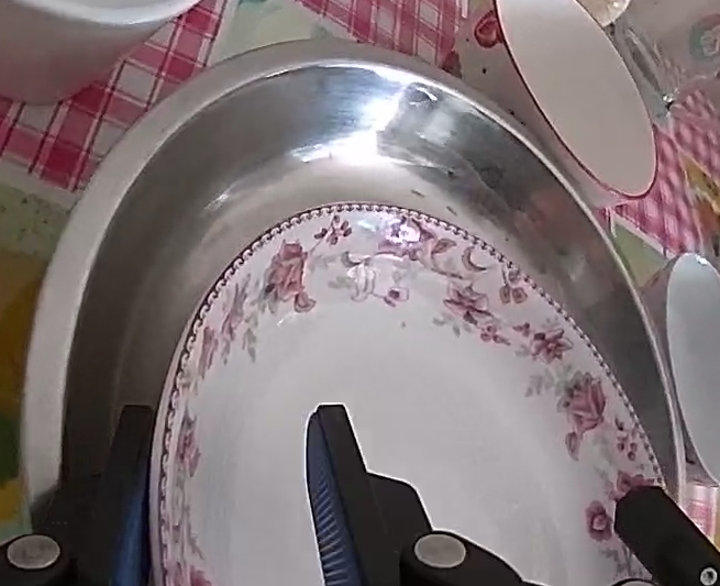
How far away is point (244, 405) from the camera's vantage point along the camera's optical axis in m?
0.147

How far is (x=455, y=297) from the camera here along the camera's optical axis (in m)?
0.202

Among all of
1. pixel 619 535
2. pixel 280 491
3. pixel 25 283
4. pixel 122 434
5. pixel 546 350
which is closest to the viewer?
pixel 122 434

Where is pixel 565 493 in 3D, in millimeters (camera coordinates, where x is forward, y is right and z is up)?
(209, 69, -65)

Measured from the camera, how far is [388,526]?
9.6 cm

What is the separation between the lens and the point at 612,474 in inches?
8.22

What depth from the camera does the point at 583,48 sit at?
1.021 feet

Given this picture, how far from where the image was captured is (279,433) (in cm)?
15.4

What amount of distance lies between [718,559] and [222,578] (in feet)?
0.450

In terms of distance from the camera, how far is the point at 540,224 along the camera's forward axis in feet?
0.817

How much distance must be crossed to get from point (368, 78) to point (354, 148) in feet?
0.073

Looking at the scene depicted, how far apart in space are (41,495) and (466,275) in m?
0.137

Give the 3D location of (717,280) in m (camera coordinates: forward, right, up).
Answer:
(0.329, 0.195, 0.004)

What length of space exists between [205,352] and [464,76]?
18.4 centimetres

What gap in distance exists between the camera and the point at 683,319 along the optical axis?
33.2 cm

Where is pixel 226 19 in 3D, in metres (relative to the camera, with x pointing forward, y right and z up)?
(0.242, -0.049, 0.106)

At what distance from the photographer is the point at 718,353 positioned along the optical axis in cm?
33.5

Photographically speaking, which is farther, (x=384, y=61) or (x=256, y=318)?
(x=384, y=61)

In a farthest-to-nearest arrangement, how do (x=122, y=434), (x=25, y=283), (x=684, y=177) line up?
(x=684, y=177) > (x=25, y=283) > (x=122, y=434)

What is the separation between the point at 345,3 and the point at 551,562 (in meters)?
0.242

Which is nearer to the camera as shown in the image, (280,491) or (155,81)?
(280,491)

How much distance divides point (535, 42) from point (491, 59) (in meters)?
0.076

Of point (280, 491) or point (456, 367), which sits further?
point (456, 367)
